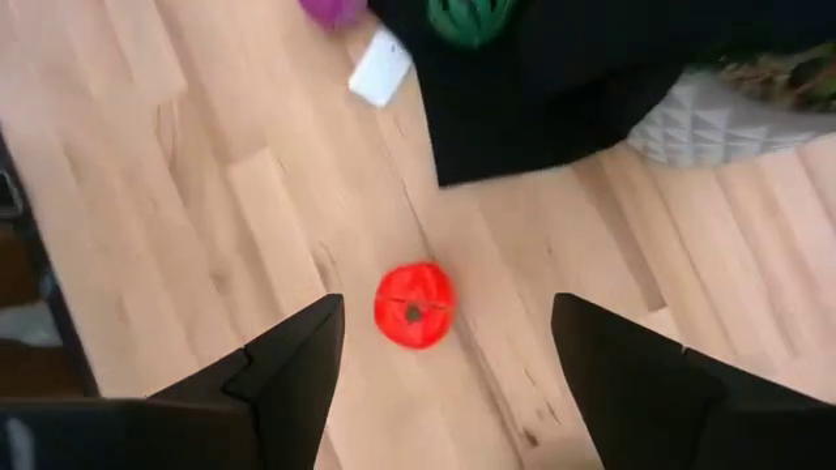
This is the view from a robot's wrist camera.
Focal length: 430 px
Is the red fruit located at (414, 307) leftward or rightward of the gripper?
Going by the photo, left.
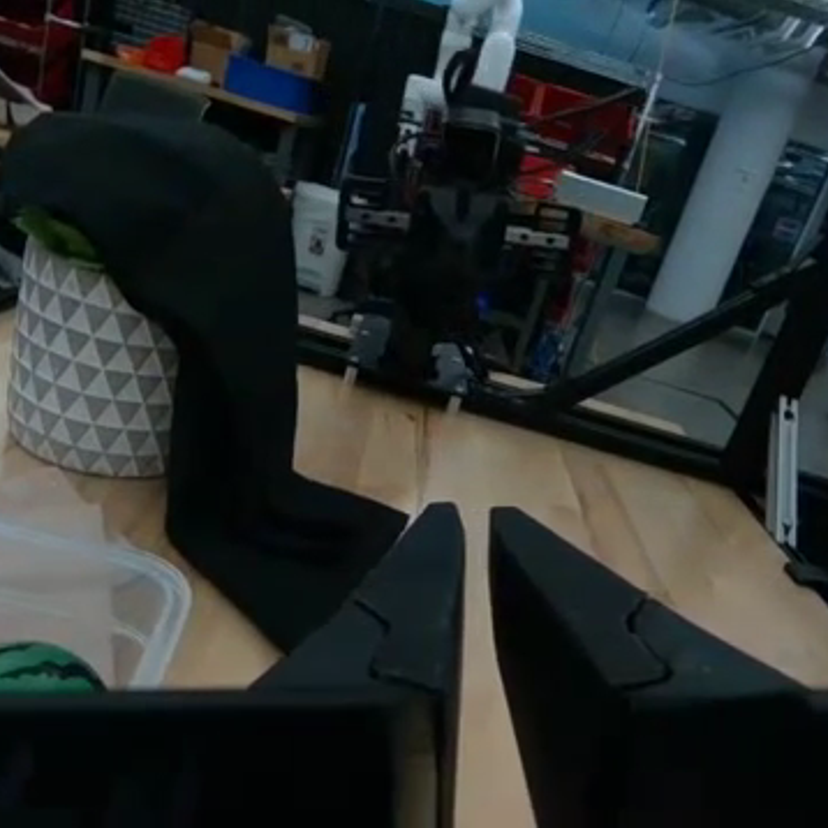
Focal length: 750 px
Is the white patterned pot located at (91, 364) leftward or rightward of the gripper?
Going by the photo, left.
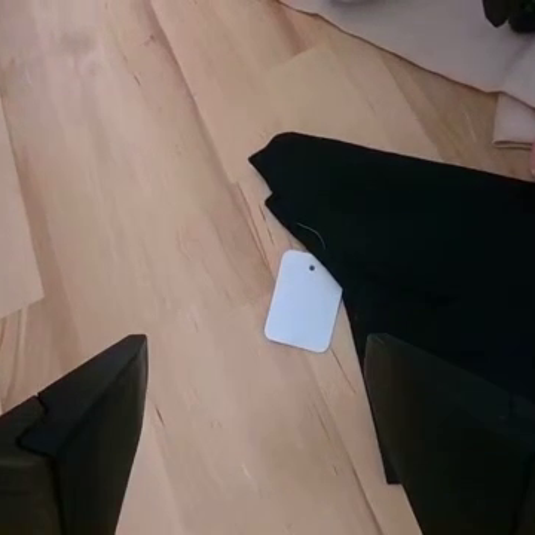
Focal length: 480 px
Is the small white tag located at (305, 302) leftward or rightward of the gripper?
Going by the photo, right.
